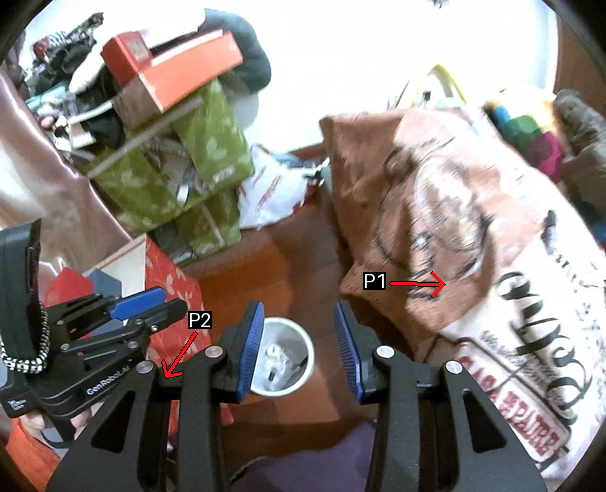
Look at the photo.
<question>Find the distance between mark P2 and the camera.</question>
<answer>0.066 m</answer>
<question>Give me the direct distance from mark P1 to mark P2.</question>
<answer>0.322 m</answer>
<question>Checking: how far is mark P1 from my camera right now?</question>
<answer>0.271 m</answer>
